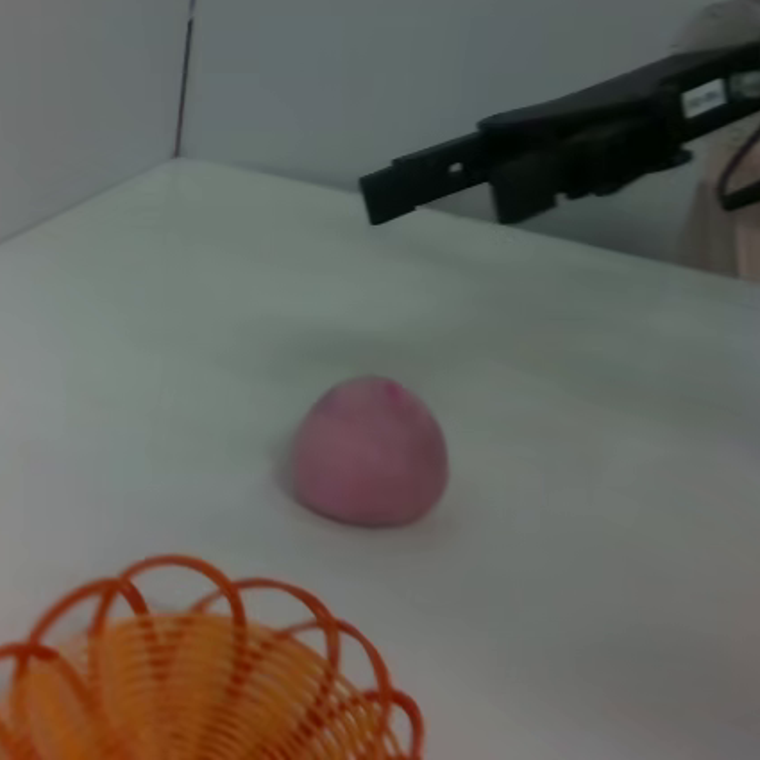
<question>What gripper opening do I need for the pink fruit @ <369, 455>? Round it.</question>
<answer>Approximately 6 cm</answer>
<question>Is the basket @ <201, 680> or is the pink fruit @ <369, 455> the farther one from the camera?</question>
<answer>The pink fruit</answer>
